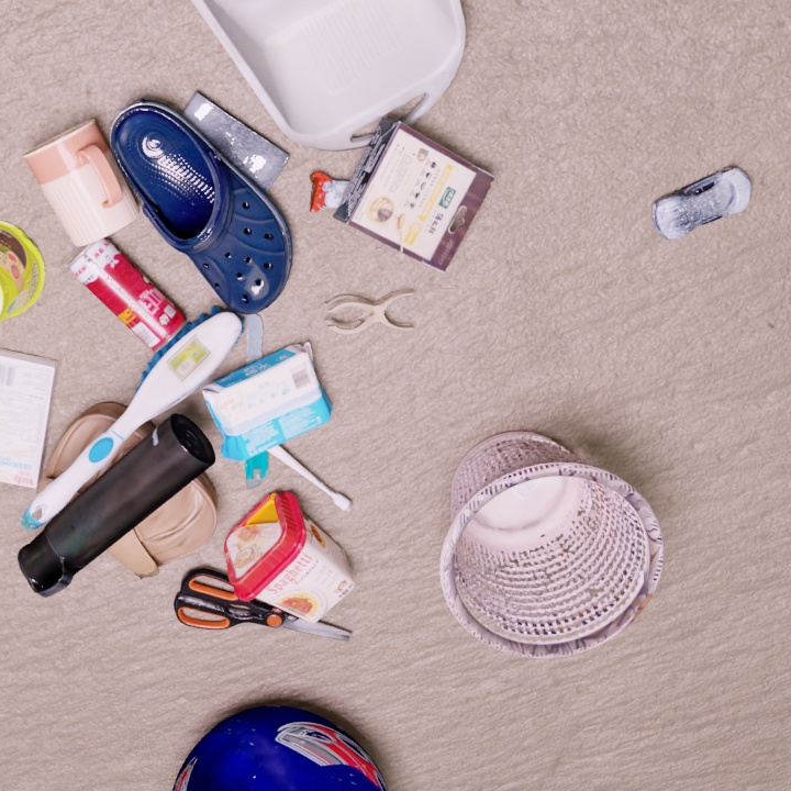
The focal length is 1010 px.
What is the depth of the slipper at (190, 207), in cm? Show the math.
Opposite edges: (119, 113), (283, 289)
True size across the line of sight ~ 24.6 cm
Apparent size = sqrt((283 - 119)**2 + (289 - 113)**2) = 241 px
Distance = focal length * true size / apparent size = 1010 * 24.6 / 241 = 103.1 cm
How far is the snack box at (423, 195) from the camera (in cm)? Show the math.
Opposite edges: (358, 164), (470, 225)
True size across the line of sight ~ 13.2 cm
Apparent size = sqrt((470 - 358)**2 + (225 - 164)**2) = 128 px
Distance = focal length * true size / apparent size = 1010 * 13.2 / 128 = 104.2 cm
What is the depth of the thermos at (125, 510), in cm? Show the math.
Opposite edges: (25, 577), (202, 431)
True size across the line of sight ~ 24.3 cm
Apparent size = sqrt((202 - 25)**2 + (577 - 431)**2) = 229 px
Distance = focal length * true size / apparent size = 1010 * 24.3 / 229 = 107.2 cm
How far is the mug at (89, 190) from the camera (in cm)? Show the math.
Opposite edges: (57, 136), (108, 236)
True size across the line of sight ~ 11.4 cm
Apparent size = sqrt((108 - 57)**2 + (236 - 136)**2) = 112 px
Distance = focal length * true size / apparent size = 1010 * 11.4 / 112 = 102.8 cm
